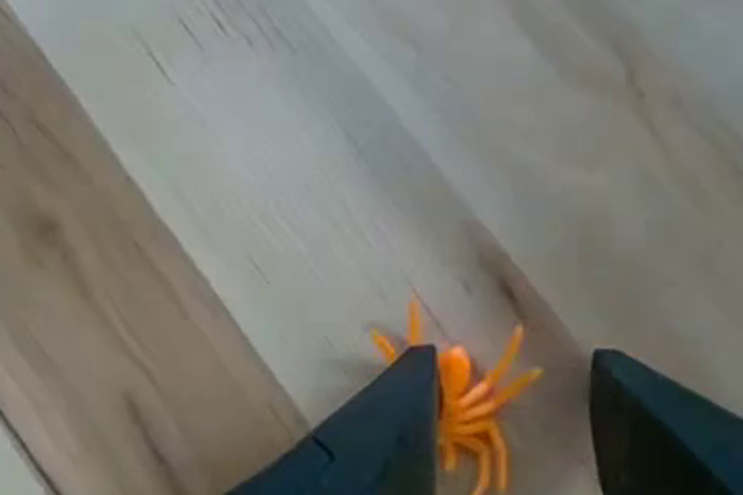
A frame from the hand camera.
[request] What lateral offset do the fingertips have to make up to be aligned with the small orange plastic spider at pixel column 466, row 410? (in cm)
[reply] 0.9 centimeters to the left.
